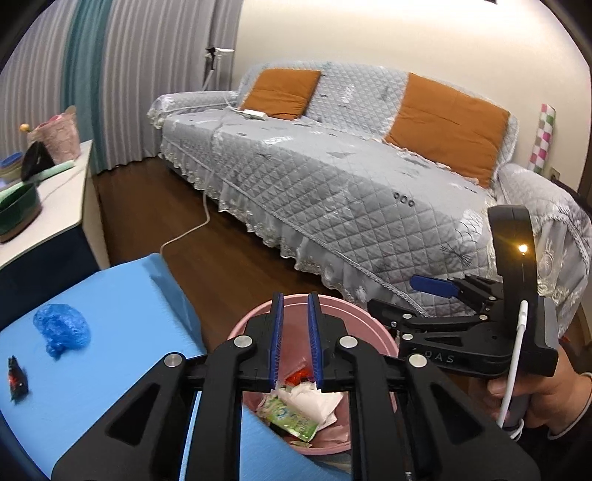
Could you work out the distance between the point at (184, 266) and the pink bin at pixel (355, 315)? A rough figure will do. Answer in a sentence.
The segment joining the point at (184, 266) and the pink bin at pixel (355, 315) has a length of 0.65 metres.
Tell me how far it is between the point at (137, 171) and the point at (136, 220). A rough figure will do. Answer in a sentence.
Between the point at (137, 171) and the point at (136, 220), the distance is 0.86 metres.
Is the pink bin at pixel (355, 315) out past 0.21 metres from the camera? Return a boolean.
true
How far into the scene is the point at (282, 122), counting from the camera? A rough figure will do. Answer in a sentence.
The photo places the point at (282, 122) at a depth of 1.06 metres.
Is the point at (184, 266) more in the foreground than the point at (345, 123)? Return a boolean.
true
